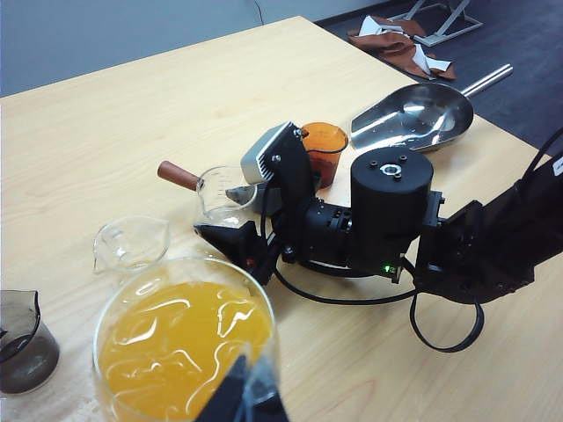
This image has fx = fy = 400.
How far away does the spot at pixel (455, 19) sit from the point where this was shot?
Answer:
288.6 centimetres
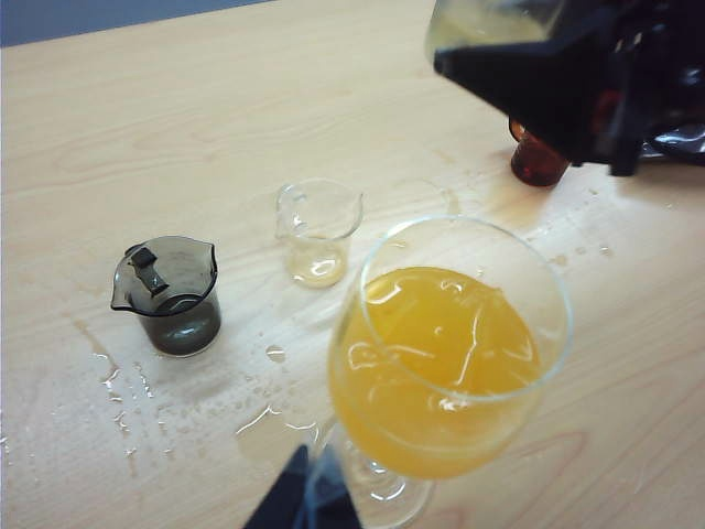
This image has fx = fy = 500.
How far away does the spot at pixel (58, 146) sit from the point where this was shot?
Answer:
43.9 centimetres
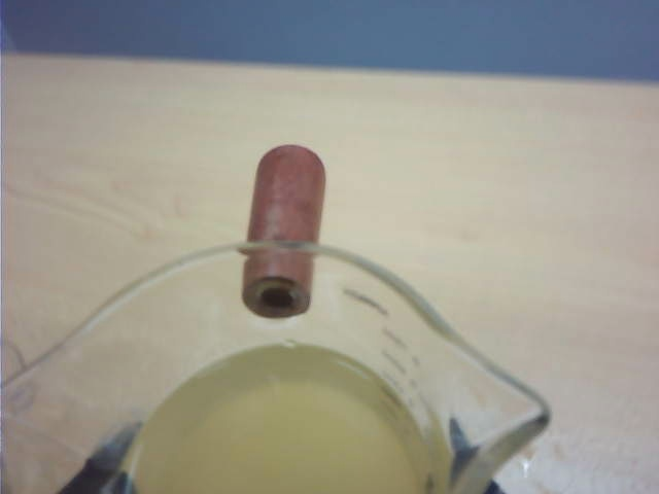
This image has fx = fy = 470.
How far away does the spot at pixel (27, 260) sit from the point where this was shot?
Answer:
24.5 centimetres
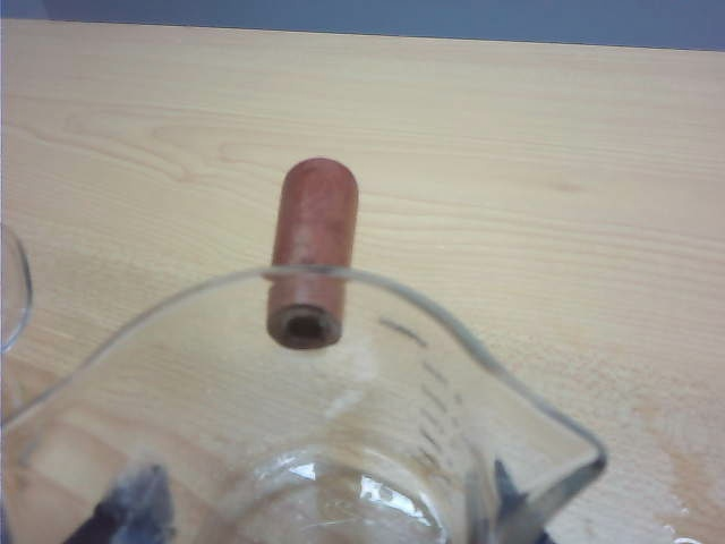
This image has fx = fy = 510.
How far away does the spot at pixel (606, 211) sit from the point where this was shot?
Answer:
19.4 centimetres
